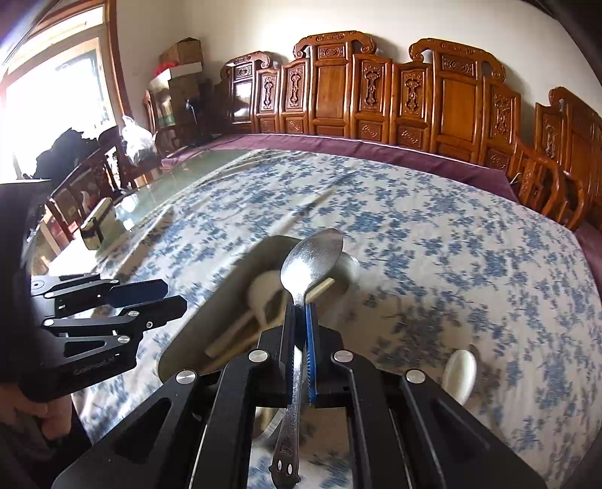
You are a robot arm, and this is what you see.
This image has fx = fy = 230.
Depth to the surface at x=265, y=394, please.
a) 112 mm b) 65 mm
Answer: b
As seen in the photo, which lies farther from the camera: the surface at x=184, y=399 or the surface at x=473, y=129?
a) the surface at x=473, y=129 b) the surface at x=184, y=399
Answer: a
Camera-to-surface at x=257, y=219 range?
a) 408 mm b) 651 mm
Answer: a
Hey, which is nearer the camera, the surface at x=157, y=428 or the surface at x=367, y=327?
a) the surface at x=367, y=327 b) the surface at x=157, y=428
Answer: b
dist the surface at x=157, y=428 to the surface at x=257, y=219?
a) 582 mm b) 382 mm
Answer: b
